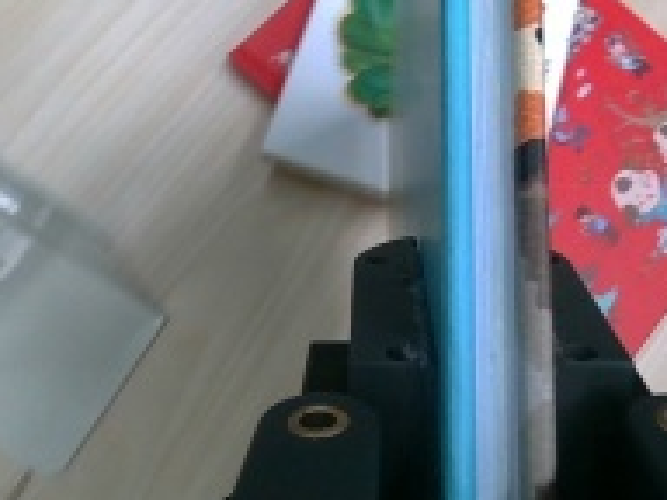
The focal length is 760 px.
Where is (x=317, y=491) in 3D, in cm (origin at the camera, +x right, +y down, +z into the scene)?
(-0.1, 2.0, 6.3)

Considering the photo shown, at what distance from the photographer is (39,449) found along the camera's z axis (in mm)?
333

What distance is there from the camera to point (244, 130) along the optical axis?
14.87 inches

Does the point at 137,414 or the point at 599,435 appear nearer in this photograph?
the point at 599,435

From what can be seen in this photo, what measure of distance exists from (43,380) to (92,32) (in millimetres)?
171

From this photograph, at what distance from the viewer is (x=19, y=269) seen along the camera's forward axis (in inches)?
13.79

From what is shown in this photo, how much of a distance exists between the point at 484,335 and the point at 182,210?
305mm

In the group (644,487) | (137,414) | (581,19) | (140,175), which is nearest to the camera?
(644,487)

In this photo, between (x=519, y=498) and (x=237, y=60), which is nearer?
(x=519, y=498)

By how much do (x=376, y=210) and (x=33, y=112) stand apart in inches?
6.74

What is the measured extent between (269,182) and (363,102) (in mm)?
60

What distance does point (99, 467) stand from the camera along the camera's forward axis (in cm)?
33.4

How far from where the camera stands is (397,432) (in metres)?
0.08

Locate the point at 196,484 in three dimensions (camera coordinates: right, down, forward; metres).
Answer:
(-0.059, 0.103, 0.336)

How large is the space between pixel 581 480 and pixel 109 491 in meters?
0.29

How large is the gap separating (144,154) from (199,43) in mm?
65

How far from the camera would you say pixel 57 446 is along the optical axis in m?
0.33

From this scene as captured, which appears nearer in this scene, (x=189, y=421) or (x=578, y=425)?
(x=578, y=425)

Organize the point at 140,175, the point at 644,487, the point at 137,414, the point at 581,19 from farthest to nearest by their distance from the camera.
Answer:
the point at 581,19, the point at 140,175, the point at 137,414, the point at 644,487

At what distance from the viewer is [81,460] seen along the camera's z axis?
33.5 cm

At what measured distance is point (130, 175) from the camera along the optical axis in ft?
1.21

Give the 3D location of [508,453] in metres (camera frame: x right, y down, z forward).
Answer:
(0.017, 0.019, 0.071)

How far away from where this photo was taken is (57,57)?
0.38 meters
